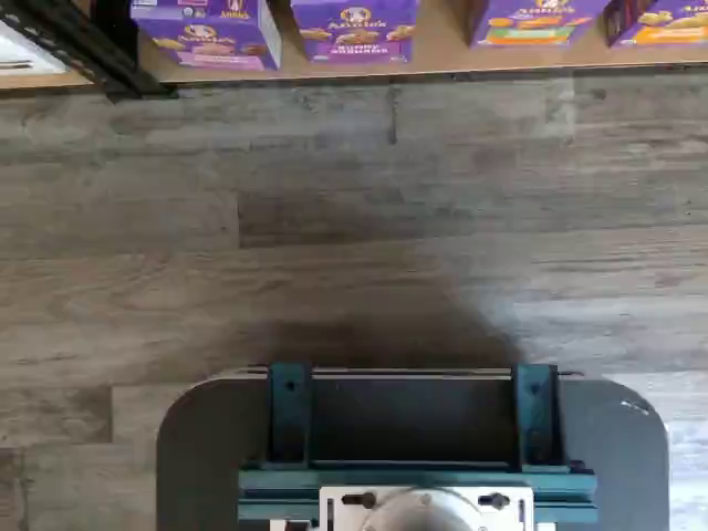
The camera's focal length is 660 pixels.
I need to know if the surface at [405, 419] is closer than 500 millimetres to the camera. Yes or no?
no
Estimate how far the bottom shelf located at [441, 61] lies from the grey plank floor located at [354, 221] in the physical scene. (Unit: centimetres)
25.7 centimetres
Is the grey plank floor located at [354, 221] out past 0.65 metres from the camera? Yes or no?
yes
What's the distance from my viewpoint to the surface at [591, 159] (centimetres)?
97.4 centimetres
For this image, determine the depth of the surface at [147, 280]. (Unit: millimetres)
997 millimetres
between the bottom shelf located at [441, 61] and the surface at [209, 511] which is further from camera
the bottom shelf located at [441, 61]
